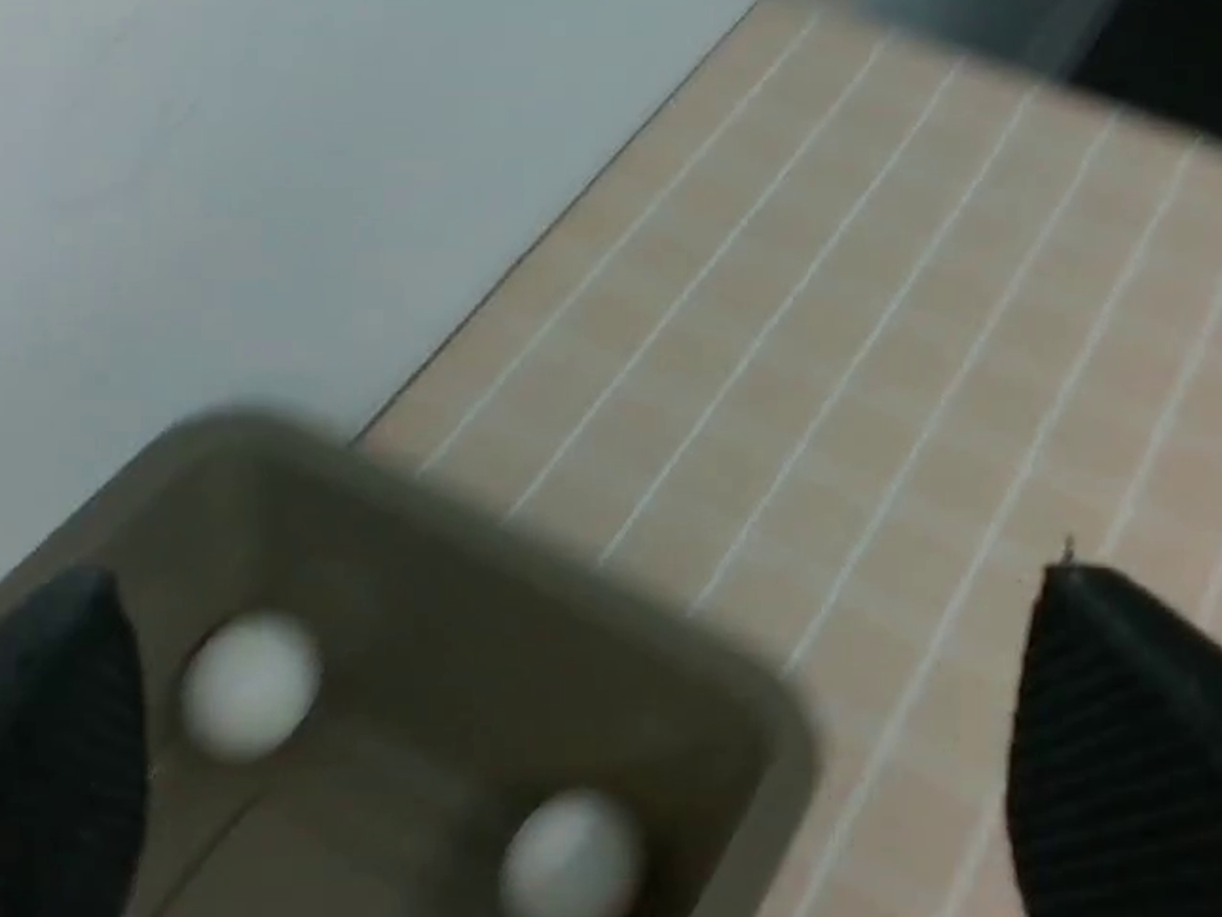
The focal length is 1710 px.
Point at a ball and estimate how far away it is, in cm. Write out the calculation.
Position in the image: (253, 676)
Endpoints: (201, 747), (298, 625)
Apparent size = sqrt((298 - 201)^2 + (747 - 625)^2) = 156 px
True size ≈ 4.8 cm
Distance = focal length * true size / apparent size = 1710 * 4.8 / 156 = 52.6 cm
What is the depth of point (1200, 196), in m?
0.823
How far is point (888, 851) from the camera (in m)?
0.552
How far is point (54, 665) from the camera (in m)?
0.099
